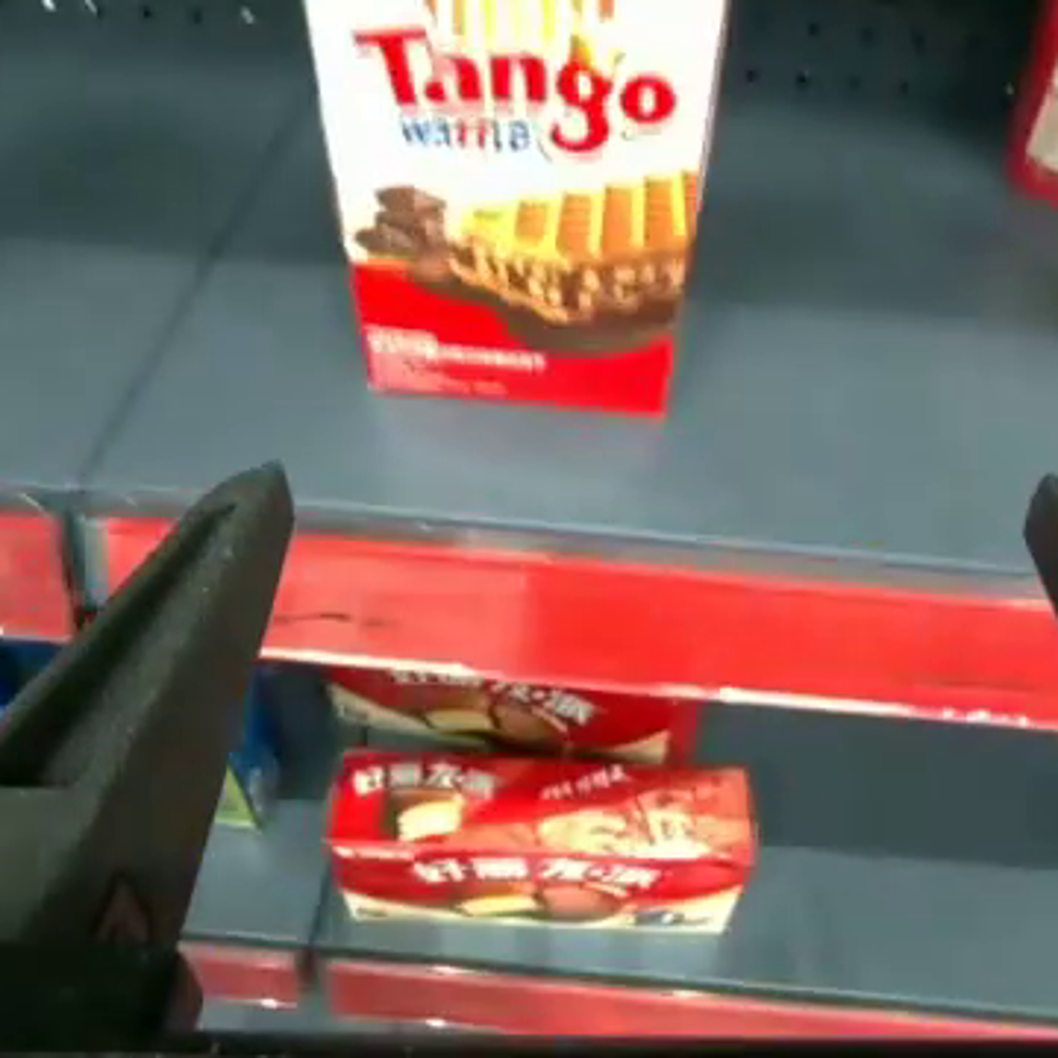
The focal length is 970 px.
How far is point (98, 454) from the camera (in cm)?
29.2
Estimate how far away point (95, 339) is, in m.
0.327
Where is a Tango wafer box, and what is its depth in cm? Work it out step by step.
Pixel: (515, 107)
Endpoints: (339, 207), (697, 207)
Span in pixels = 697 - 339 = 358 px
Actual span ≈ 9.9 cm
Depth = focal length × actual span / span in pixels = 970 × 9.9 / 358 = 26.8 cm
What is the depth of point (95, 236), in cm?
36.7
